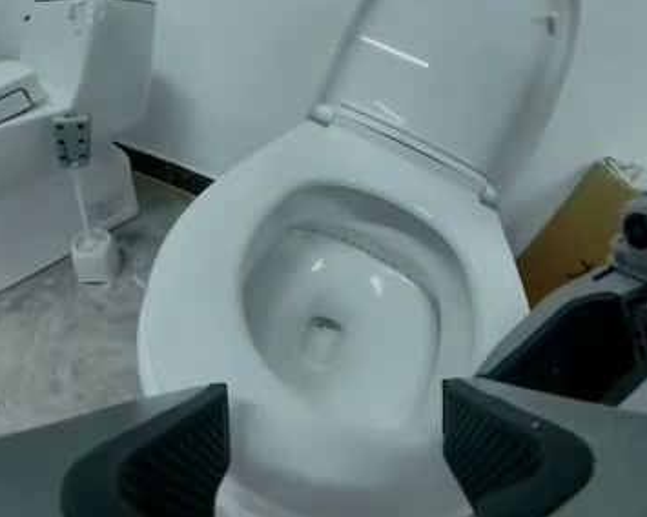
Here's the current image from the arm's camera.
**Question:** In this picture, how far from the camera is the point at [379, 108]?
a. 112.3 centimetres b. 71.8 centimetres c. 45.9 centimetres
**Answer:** c. 45.9 centimetres

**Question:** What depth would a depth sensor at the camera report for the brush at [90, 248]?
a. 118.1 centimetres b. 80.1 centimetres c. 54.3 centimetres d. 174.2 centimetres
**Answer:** c. 54.3 centimetres

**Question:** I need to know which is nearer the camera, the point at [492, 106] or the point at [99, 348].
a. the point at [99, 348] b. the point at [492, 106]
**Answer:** b. the point at [492, 106]

